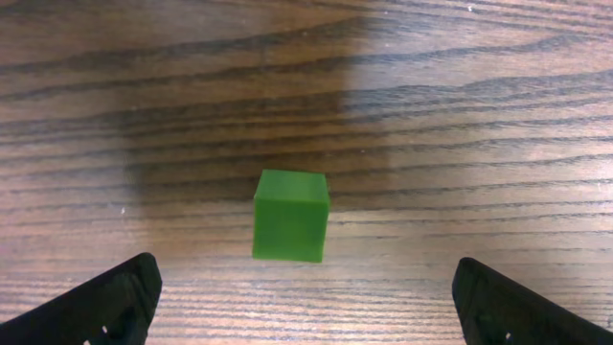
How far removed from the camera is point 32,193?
131 mm

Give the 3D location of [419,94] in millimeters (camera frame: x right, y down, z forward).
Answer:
(44, -31, 121)

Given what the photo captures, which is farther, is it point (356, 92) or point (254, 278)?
point (254, 278)

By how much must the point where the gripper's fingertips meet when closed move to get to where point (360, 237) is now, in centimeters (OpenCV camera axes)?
(2.5, -0.3, 4.3)

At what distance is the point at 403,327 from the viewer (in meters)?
0.16

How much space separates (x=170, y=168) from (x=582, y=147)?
171 millimetres

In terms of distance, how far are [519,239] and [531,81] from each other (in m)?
0.07

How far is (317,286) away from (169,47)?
0.396ft

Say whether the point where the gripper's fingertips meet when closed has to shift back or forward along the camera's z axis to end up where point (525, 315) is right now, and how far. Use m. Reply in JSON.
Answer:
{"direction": "back", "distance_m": 0.031}

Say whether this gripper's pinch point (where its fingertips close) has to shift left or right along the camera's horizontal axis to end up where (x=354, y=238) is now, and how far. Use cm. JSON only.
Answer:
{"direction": "right", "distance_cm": 2.2}

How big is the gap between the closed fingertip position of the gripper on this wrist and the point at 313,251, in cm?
1.3

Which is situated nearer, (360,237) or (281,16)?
(281,16)

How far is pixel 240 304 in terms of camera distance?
0.15m

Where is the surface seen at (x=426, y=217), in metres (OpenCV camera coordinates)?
(0.054, 0.018, 0.140)

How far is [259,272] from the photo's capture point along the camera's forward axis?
148 millimetres

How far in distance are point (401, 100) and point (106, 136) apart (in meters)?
0.12

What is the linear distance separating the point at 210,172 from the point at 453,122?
0.10 meters

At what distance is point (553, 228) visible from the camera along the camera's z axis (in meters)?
0.14

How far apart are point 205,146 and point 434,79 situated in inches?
3.66

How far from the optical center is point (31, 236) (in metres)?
0.14

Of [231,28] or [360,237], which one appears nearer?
[231,28]

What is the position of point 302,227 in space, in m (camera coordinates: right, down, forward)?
(-0.001, 0.018, 0.109)

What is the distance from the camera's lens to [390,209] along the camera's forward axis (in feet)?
0.45

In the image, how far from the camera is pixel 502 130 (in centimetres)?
12.7

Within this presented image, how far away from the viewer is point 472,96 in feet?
0.40
